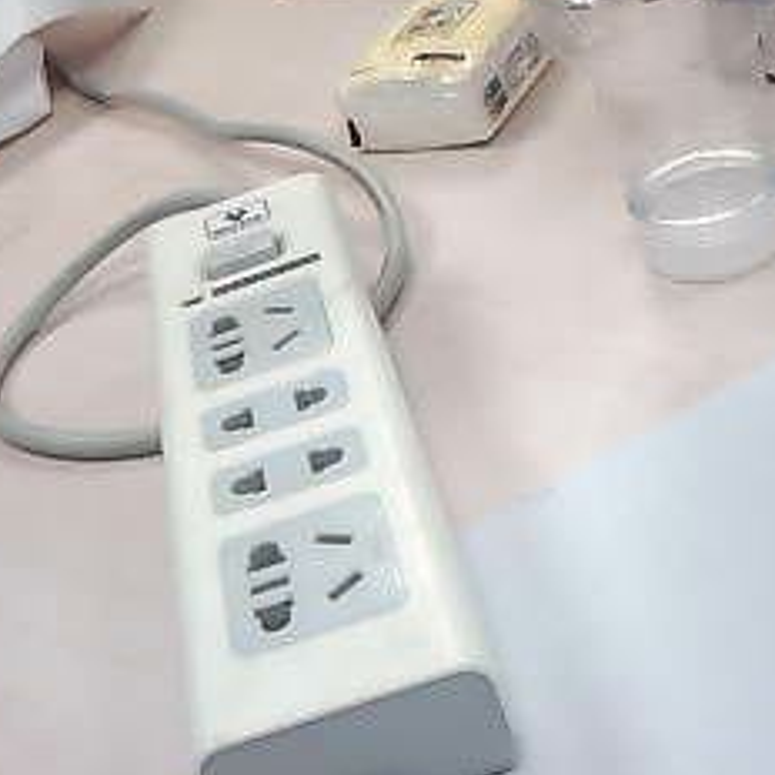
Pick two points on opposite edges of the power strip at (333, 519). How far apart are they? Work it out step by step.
Physical size ≈ 5.4 cm
Edge pixels: (178, 568), (433, 489)
Size in the image = √((433 - 178)² + (568 - 489)²) = 267 px
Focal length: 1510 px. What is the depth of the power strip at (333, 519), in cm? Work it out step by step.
Depth = focal length · physical size / size in the image = 1510 · 5.4 / 267 = 30.5 cm
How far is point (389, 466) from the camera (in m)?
0.312
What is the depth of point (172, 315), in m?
0.389
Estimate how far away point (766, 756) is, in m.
0.269
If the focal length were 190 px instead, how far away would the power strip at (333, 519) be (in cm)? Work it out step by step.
Depth = focal length · physical size / size in the image = 190 · 5.4 / 267 = 3.8 cm
